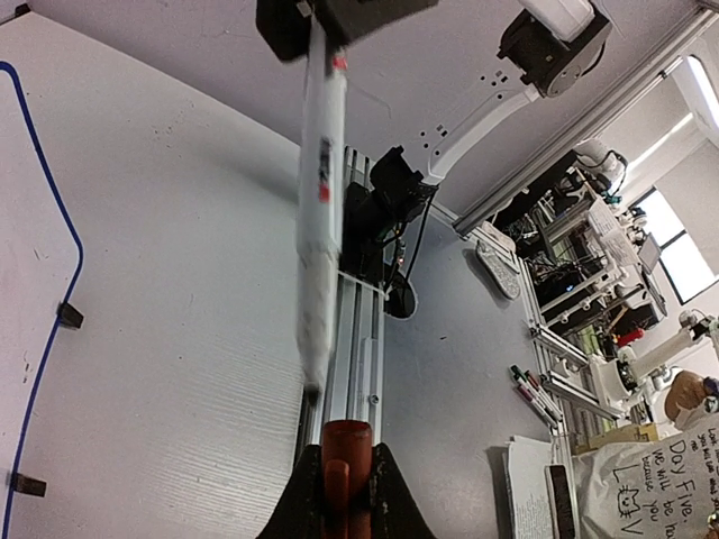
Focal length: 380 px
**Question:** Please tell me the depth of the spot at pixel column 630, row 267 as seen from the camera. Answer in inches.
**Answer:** 63.3

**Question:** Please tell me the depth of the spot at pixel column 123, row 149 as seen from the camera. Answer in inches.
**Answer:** 17.0

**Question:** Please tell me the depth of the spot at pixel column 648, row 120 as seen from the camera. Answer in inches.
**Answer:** 109.7

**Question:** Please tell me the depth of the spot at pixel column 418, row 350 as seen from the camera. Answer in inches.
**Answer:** 21.5

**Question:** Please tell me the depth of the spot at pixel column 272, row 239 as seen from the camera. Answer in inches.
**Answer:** 20.0

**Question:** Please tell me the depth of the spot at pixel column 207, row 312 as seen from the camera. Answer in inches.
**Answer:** 15.4

